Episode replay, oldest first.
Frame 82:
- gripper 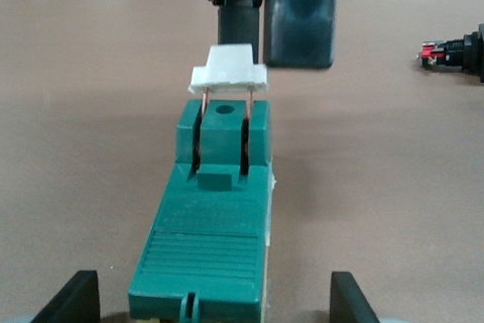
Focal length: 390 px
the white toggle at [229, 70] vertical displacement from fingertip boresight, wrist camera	10 cm up.
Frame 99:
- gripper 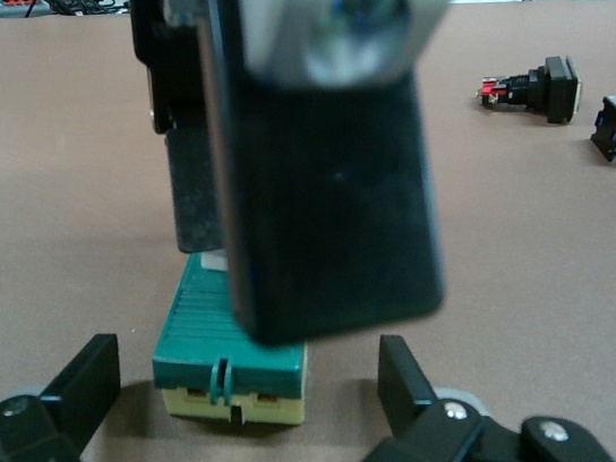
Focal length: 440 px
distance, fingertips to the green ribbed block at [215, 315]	4 cm.
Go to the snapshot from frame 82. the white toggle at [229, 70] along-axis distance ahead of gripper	4 cm.
